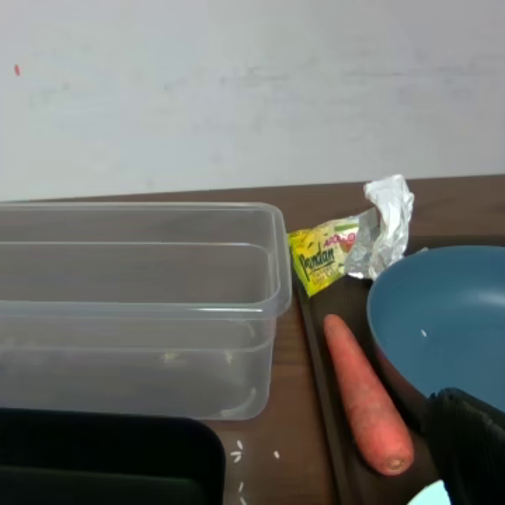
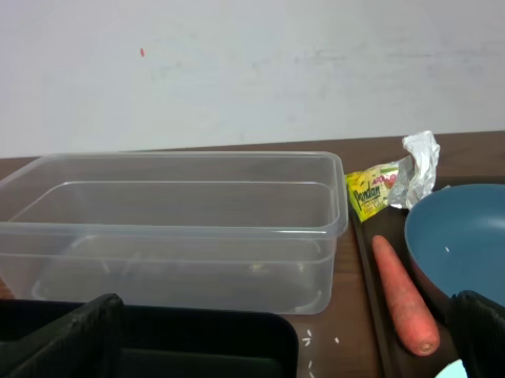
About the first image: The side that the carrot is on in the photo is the right.
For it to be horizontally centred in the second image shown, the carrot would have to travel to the left.
